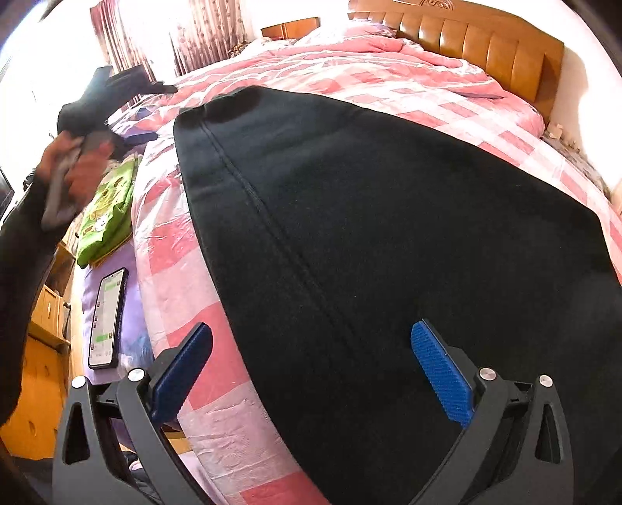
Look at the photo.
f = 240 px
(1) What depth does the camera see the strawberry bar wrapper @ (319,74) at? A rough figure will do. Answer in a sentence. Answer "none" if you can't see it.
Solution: none
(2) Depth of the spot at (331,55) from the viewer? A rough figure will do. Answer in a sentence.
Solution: In this image, the depth of the spot at (331,55) is roughly 767 mm.
